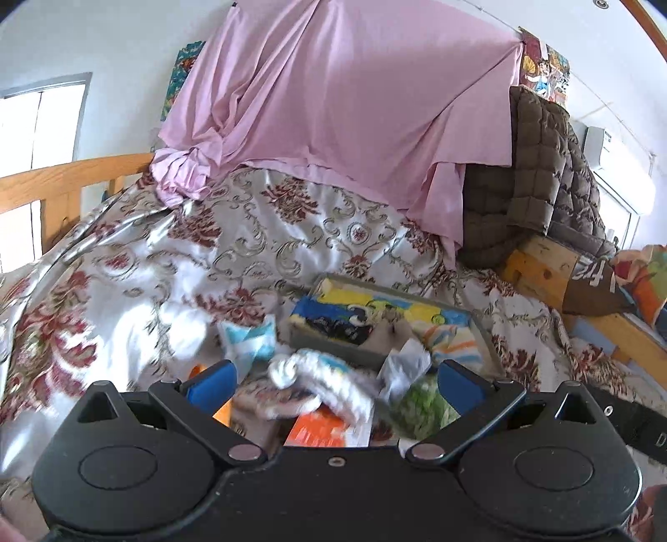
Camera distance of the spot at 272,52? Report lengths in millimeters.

916 mm

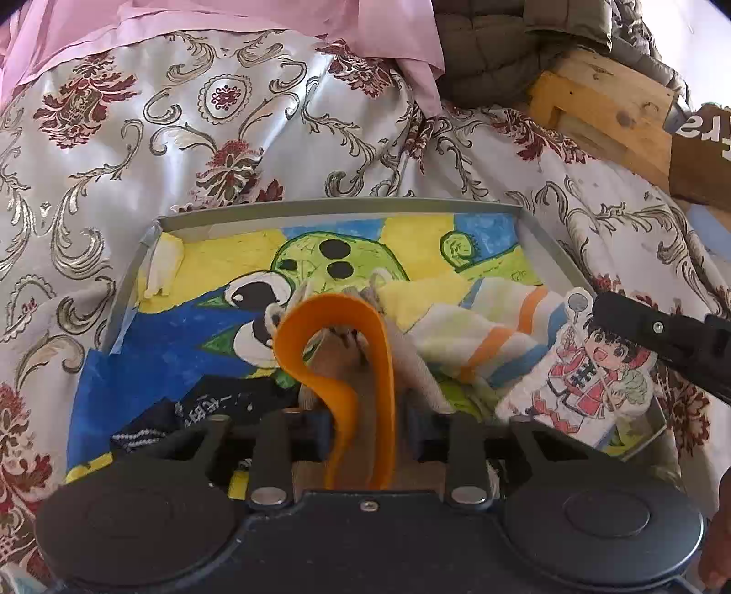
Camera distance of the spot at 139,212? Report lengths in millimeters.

241 mm

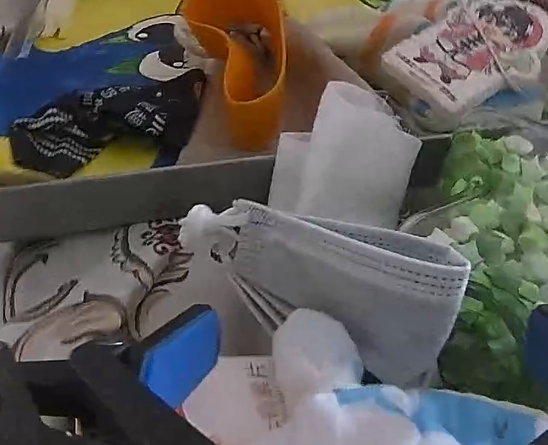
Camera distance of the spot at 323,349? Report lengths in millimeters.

166 mm

